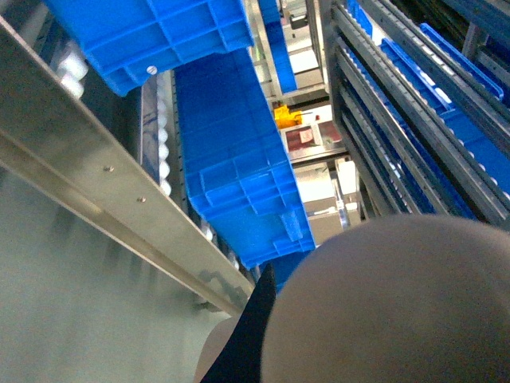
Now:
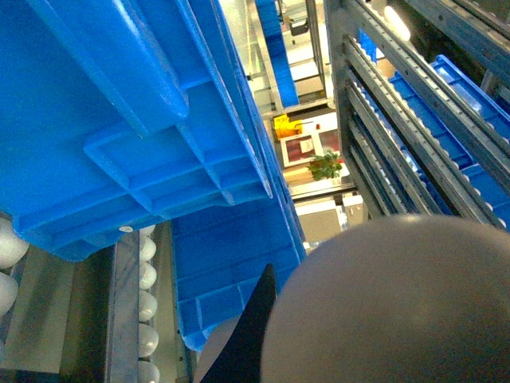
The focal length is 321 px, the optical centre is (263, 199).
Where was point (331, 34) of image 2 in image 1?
[321, 3]
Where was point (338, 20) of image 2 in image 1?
out of view
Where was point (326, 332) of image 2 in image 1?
on the gripper
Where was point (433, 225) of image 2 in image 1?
on the gripper
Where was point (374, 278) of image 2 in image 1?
on the gripper
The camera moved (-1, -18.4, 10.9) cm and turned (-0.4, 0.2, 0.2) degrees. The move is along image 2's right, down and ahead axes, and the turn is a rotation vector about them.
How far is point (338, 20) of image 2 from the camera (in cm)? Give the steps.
In image 1: out of view, so can't triangulate
Depth ≈ 94.9 cm
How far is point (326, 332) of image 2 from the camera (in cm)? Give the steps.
In image 1: it moves with the camera, so can't triangulate
Depth ≈ 6.1 cm
